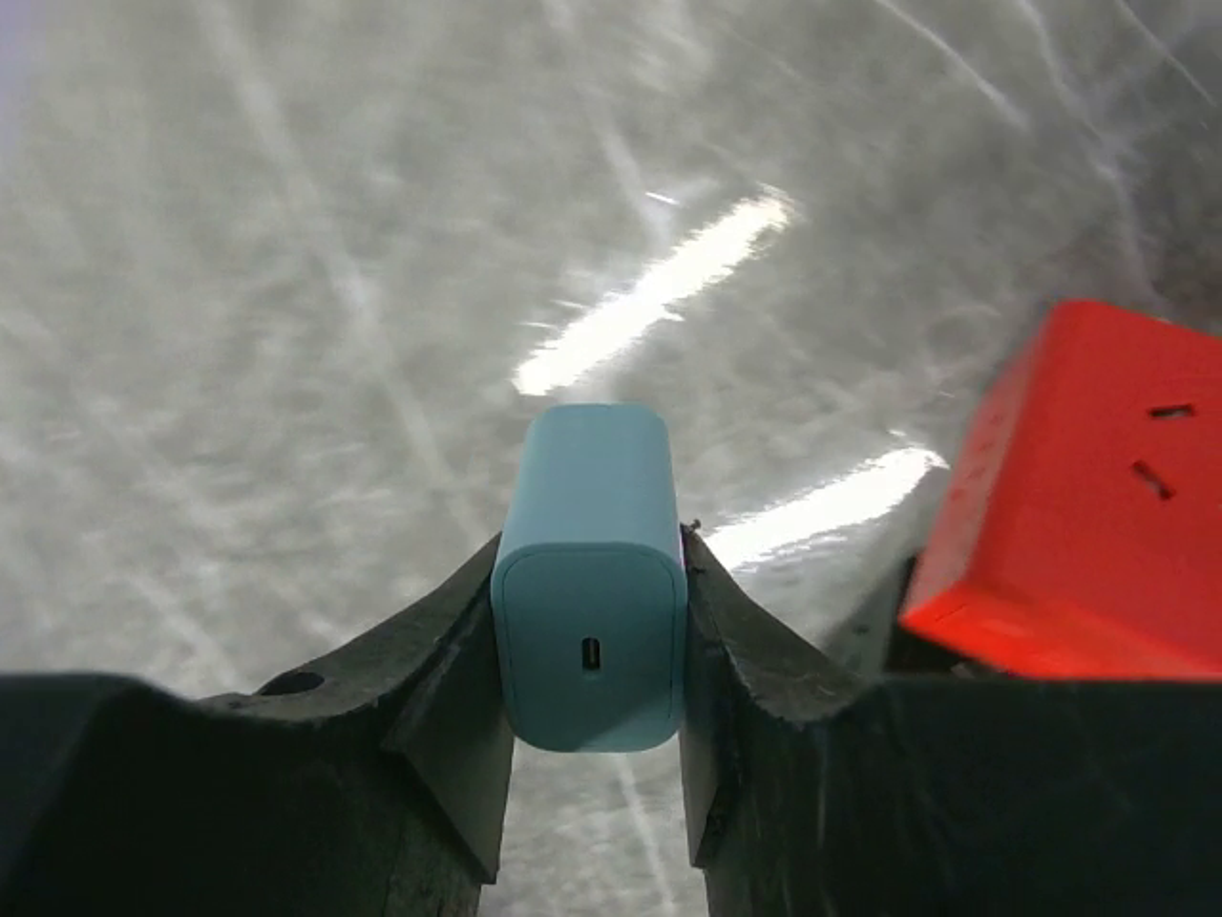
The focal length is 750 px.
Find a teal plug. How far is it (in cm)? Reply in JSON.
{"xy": [587, 574], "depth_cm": 10.4}
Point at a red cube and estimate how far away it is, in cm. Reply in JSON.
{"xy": [1072, 562], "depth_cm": 12.1}
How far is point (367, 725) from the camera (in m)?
0.063
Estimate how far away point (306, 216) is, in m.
0.257
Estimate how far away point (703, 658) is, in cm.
8.6
